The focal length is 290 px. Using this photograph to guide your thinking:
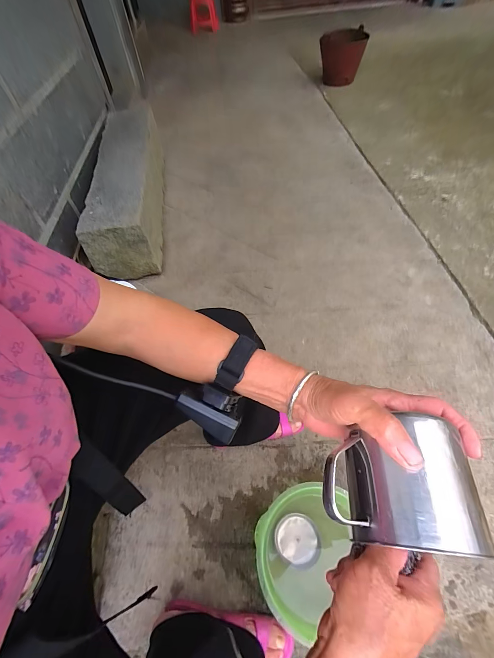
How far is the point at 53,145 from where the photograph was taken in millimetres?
1032

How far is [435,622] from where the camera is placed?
199mm

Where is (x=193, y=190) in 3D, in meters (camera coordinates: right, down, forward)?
(-0.274, -0.708, 1.465)

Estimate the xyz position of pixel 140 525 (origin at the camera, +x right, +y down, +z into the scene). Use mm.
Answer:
(-238, 440, 643)

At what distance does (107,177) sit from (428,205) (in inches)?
52.91

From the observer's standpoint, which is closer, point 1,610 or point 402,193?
point 1,610

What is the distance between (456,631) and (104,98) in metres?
2.231

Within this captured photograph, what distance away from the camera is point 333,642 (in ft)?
0.634

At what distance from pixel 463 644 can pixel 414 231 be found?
3.973ft

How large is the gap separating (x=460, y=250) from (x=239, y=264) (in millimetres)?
847

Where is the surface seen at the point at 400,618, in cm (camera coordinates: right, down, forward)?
(10.4, 19.6, 19.5)

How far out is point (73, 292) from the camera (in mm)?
235

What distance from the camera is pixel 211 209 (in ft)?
4.343

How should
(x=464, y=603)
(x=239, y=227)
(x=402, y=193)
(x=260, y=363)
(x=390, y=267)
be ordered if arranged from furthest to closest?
1. (x=402, y=193)
2. (x=239, y=227)
3. (x=390, y=267)
4. (x=464, y=603)
5. (x=260, y=363)

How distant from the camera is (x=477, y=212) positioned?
4.017 feet

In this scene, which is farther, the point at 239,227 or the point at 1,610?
the point at 239,227

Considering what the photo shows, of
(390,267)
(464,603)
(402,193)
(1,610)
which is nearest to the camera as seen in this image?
(1,610)

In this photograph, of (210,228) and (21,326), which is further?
(210,228)

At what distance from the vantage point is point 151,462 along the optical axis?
0.710 m

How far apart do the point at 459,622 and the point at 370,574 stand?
0.670 m

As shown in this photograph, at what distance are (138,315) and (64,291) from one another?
0.075 metres

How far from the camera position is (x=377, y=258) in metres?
1.071

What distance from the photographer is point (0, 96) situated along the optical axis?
0.792 metres
